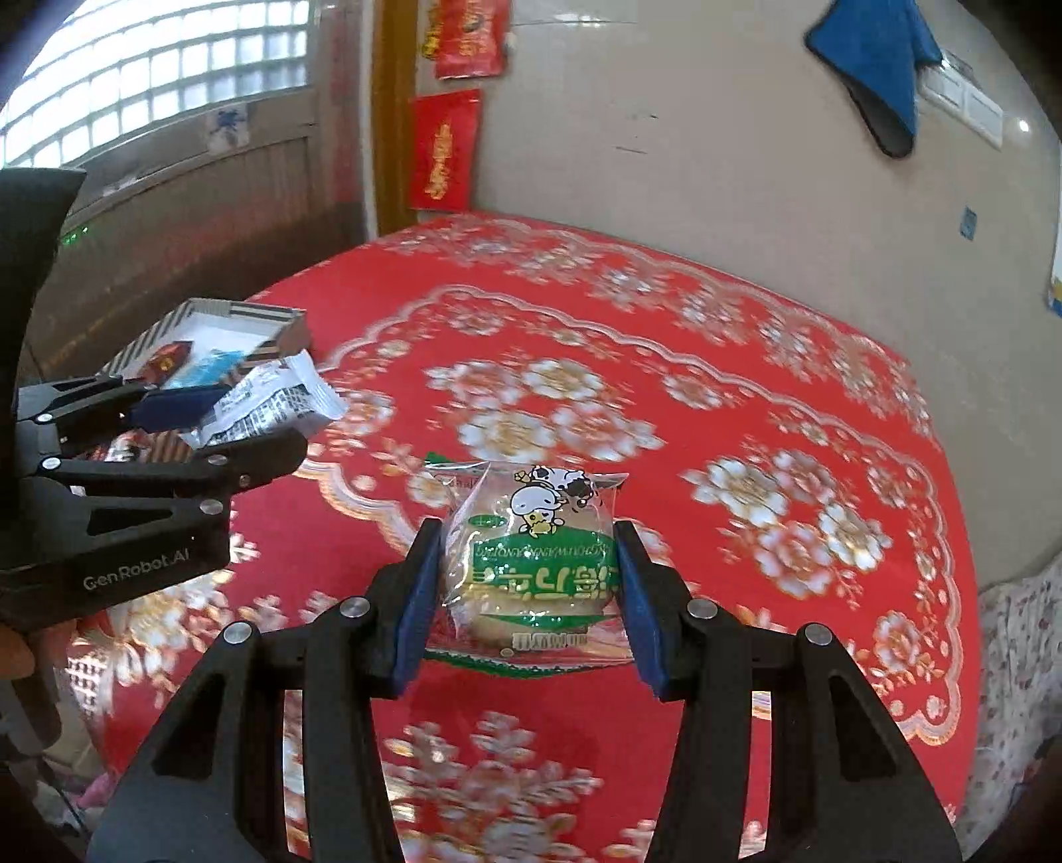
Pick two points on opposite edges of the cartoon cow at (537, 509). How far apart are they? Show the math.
True size ≈ 1.4 cm
Edge pixels: (537, 485), (537, 536)
Apparent size = 536 − 485 = 51 px
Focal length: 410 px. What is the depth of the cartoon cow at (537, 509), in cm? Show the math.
Depth = focal length × true size / apparent size = 410 × 1.4 / 51 = 11.3 cm
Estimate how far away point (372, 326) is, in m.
0.36
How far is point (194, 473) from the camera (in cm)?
9.4
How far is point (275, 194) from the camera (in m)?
0.54
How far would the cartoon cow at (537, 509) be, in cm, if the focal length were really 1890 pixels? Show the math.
Depth = focal length × true size / apparent size = 1890 × 1.4 / 51 = 51.9 cm
